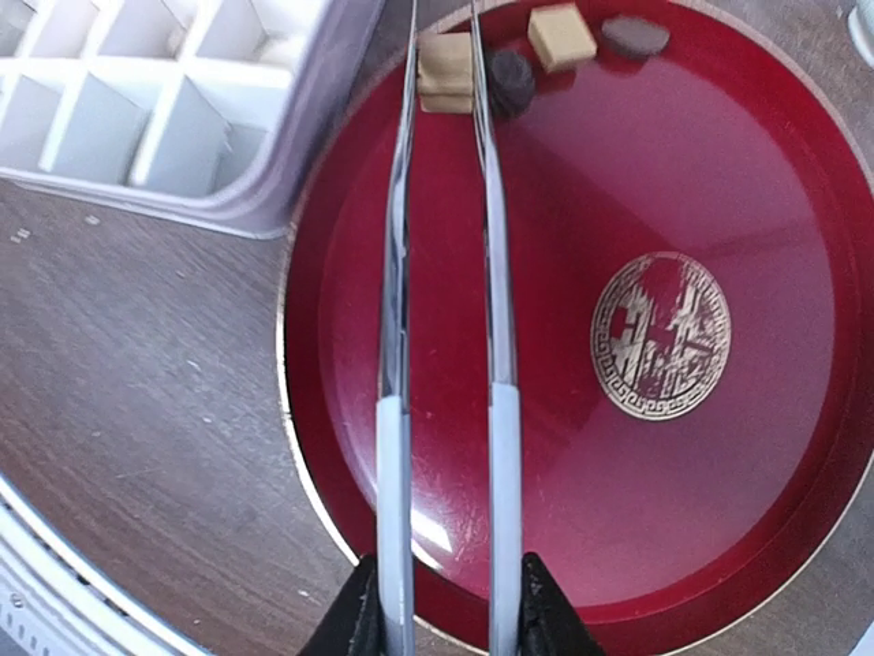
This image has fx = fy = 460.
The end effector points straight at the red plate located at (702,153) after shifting 11.4 cm to the right and 8.6 cm up.
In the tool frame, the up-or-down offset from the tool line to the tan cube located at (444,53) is 11.1 cm up.
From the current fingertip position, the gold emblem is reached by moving 8.9 cm to the right, 1.7 cm up and 10.1 cm forward.
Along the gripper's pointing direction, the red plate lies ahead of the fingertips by 13.1 cm.
